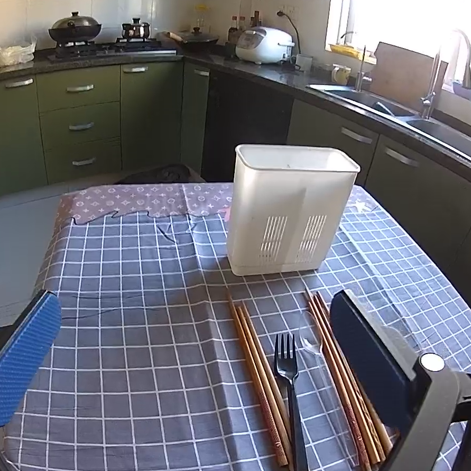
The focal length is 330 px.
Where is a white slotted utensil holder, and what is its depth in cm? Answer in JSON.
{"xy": [290, 209], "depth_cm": 35.9}
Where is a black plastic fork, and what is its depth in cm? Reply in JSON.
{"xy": [290, 397], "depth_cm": 26.6}
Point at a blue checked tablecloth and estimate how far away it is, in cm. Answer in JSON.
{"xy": [134, 349], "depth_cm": 31.0}
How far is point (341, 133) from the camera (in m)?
1.038
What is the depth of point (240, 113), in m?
1.510
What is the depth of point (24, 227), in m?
1.579
